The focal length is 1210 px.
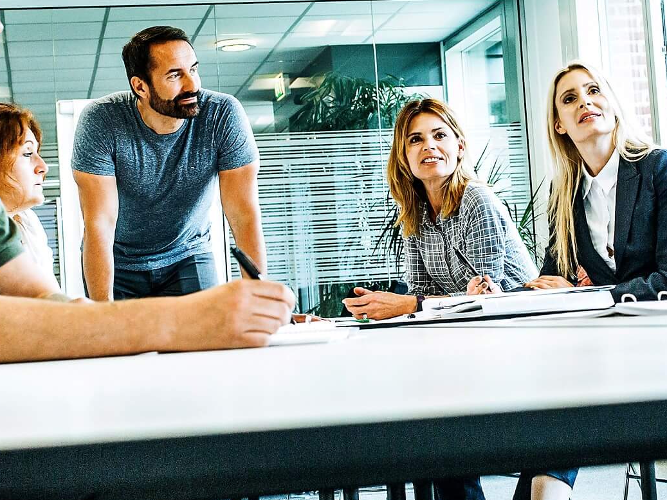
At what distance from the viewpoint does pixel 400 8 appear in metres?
7.51

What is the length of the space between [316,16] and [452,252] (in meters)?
4.09

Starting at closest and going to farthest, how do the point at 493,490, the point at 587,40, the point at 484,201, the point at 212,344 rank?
1. the point at 212,344
2. the point at 484,201
3. the point at 493,490
4. the point at 587,40

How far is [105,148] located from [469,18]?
4366 millimetres

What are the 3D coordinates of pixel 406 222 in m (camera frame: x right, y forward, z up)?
(0.23, 3.85, 0.09)

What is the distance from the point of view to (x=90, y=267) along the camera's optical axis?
376 centimetres

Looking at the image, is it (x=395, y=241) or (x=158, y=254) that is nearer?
(x=158, y=254)

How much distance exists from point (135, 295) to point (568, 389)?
11.4ft

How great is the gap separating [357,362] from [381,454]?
29 centimetres

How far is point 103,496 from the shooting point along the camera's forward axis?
0.47m

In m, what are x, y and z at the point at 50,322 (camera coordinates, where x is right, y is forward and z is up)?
(-0.31, 1.39, -0.08)

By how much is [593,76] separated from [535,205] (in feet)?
13.6

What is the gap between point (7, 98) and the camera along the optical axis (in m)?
7.55

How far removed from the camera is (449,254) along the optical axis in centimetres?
369

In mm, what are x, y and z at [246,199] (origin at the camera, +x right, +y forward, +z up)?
(-269, 3805, 157)

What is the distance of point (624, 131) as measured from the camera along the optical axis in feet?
11.0

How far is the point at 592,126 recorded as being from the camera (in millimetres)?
3361

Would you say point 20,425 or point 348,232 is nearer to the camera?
point 20,425

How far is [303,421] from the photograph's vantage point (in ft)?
1.46

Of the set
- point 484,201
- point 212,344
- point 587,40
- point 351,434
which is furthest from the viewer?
point 587,40

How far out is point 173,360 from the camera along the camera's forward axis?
1026 mm

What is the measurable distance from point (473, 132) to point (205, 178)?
404 cm
